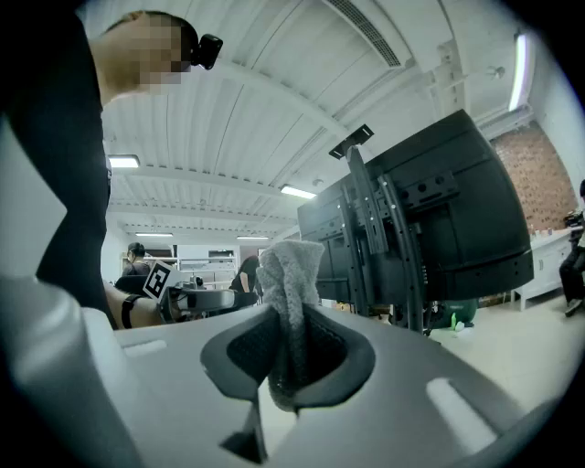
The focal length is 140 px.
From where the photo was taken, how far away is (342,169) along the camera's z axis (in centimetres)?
240.9

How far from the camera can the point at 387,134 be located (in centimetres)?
156.3

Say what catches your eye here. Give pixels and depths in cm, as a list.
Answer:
- grey cloth (290, 275): 9.7 cm

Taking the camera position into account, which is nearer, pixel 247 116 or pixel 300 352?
pixel 300 352

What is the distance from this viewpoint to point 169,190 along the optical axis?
2196 millimetres

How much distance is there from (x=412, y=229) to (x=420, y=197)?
0.403 feet

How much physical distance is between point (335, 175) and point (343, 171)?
18.2cm

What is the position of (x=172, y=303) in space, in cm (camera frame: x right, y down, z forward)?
(-18.7, 10.8, 16.0)

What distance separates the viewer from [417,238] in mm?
412

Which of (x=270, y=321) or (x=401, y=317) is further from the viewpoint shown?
(x=401, y=317)

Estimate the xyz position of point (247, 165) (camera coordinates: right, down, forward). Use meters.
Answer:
(-0.765, -1.144, 2.118)

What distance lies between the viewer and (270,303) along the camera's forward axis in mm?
93

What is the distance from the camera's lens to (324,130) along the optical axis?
1.584 m

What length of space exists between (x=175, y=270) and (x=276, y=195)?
2820mm

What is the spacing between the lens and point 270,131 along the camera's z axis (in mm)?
1540

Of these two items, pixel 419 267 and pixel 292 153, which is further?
pixel 292 153

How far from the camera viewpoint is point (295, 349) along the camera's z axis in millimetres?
84

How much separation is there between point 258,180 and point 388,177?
8.195 ft
